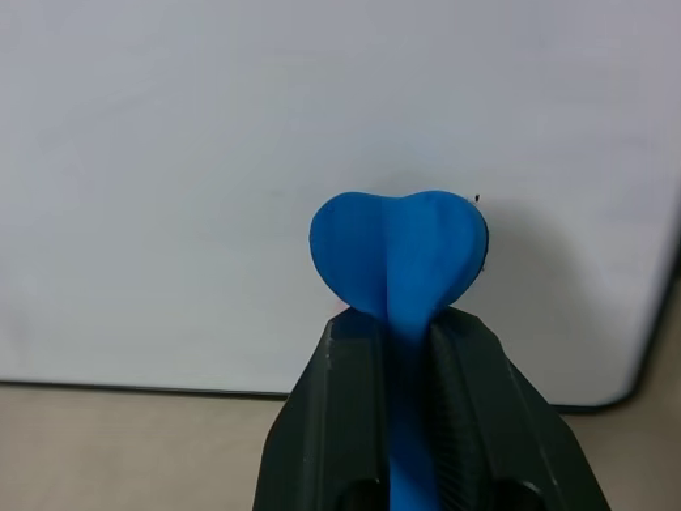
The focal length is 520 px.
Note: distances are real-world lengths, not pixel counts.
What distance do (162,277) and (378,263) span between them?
76 mm

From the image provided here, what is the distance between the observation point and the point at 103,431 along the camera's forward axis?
18.1cm

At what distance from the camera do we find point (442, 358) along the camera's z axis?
0.078 m

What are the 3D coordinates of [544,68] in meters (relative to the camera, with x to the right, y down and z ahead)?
(0.037, -0.034, 0.094)

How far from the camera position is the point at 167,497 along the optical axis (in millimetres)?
167

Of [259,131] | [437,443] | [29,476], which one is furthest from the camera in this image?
[29,476]

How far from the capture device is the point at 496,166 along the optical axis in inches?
4.23

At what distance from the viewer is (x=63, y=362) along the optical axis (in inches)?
7.26

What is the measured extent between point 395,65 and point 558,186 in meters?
0.043

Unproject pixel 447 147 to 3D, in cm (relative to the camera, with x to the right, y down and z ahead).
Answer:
(2.2, -2.2, 10.6)

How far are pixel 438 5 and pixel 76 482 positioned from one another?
0.606ft

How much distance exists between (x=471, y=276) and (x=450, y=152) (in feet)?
0.102

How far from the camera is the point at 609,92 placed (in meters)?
0.095

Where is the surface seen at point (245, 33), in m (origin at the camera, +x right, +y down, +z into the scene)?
(-0.018, -0.042, 0.097)

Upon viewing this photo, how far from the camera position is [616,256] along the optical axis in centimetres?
11.7

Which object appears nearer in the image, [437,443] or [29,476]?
[437,443]

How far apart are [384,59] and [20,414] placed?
0.187 meters

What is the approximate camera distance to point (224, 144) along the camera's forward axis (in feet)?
0.370

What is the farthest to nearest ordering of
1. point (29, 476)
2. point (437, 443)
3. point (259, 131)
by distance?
1. point (29, 476)
2. point (259, 131)
3. point (437, 443)

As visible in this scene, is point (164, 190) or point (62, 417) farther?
point (62, 417)

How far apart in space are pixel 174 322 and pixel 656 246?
13.1cm

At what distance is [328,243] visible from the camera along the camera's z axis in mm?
93

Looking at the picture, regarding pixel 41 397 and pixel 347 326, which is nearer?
pixel 347 326
